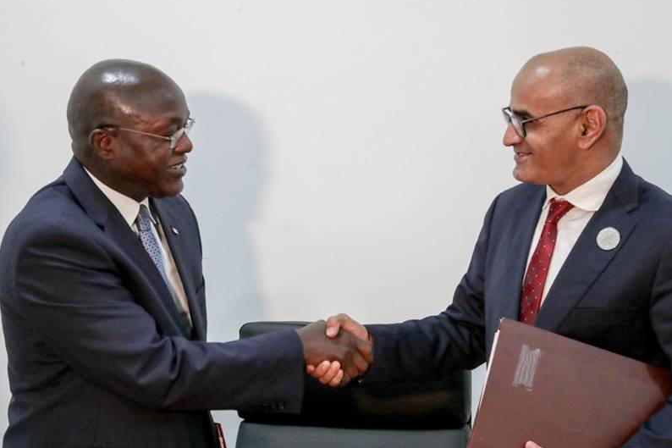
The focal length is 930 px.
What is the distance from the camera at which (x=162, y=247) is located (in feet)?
7.15

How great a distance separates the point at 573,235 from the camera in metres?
2.03

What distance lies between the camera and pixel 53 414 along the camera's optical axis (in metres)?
1.94

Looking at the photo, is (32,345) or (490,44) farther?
(490,44)

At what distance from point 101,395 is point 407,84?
51.3 inches

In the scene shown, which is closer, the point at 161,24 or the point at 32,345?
the point at 32,345

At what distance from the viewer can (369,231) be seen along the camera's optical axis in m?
2.79

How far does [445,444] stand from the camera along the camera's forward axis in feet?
7.69

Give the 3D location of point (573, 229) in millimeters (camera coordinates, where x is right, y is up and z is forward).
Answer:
(524, -11, 2037)

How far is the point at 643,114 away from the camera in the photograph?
2703 millimetres

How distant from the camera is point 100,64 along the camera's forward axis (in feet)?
6.81

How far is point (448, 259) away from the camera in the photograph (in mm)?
2785

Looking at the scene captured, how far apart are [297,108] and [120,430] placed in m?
1.18

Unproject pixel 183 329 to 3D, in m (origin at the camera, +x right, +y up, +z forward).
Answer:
(-0.35, -0.24, 2.10)

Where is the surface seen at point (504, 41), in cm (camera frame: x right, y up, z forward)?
(49, 53, 270)

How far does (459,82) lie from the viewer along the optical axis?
272cm

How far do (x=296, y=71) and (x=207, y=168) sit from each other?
40 centimetres

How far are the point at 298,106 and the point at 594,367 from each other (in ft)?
4.34

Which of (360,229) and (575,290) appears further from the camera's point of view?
(360,229)

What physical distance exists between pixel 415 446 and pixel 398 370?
21 cm

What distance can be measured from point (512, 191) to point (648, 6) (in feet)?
2.69
